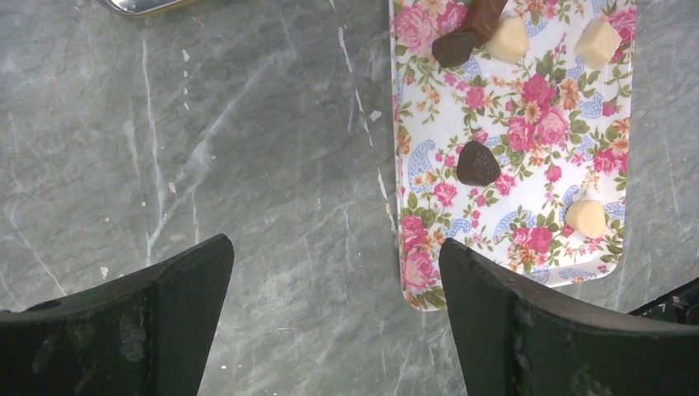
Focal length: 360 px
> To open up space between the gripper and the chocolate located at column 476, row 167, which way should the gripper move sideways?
left
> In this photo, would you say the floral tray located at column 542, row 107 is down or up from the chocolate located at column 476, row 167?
up
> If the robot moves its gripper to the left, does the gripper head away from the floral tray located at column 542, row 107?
yes
